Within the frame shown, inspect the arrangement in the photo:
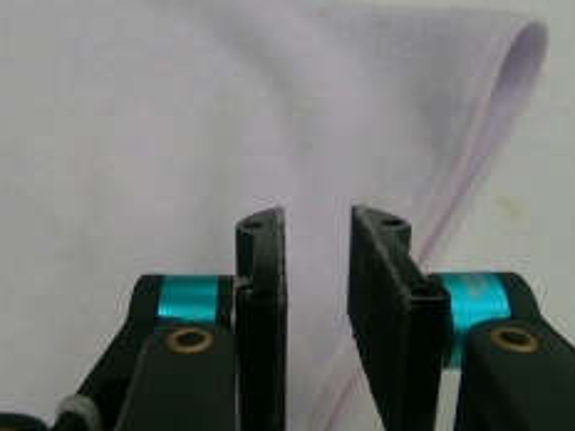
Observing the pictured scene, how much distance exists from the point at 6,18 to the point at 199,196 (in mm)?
194

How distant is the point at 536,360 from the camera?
2.48 inches

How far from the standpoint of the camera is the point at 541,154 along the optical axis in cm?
19.2

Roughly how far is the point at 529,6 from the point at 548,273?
0.494 ft

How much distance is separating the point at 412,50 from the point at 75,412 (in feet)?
0.669

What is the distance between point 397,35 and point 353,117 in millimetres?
52

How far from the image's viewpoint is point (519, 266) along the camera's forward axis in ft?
0.536

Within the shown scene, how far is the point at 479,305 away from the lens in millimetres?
76

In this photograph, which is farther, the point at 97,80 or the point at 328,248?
the point at 97,80

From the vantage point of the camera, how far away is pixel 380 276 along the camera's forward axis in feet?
0.277

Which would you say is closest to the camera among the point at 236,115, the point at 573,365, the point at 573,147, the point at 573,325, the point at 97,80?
the point at 573,365

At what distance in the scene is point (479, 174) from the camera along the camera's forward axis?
188mm

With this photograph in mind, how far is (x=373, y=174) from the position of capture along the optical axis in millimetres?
192

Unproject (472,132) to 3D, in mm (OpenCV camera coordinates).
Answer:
(64, -29, 193)

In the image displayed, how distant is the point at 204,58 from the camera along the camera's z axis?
0.822 ft

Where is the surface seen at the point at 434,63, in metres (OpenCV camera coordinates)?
(0.057, -0.060, 0.216)

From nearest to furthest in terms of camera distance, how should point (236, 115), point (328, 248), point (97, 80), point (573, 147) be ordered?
point (328, 248) < point (573, 147) < point (236, 115) < point (97, 80)

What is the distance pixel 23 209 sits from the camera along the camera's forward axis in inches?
7.76

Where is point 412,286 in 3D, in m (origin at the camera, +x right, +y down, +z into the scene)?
(0.017, 0.010, 0.076)

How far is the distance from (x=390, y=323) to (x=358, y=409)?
0.070 meters

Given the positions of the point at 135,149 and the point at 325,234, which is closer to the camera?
the point at 325,234

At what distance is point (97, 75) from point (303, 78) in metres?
0.097

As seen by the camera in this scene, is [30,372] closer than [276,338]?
No
